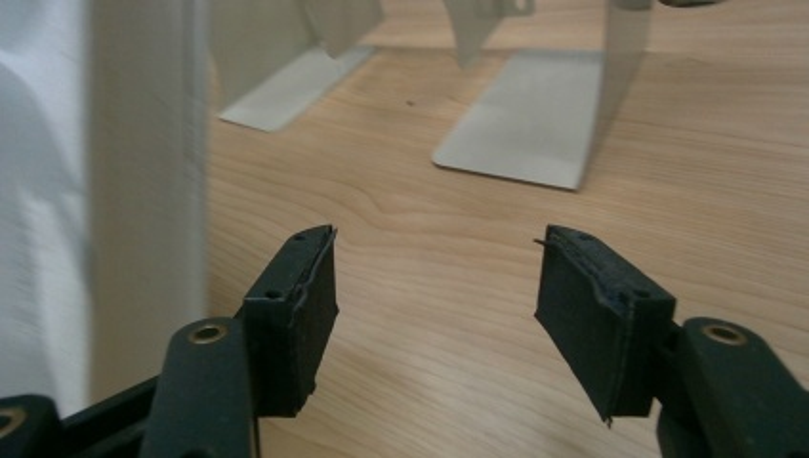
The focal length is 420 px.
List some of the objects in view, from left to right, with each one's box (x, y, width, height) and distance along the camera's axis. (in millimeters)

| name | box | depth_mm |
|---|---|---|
| white panel | [210, 0, 107, 107] | 370 |
| white metal bookend | [212, 0, 172, 132] | 392 |
| white panel | [219, 46, 155, 86] | 351 |
| white metal bookend | [433, 0, 218, 189] | 237 |

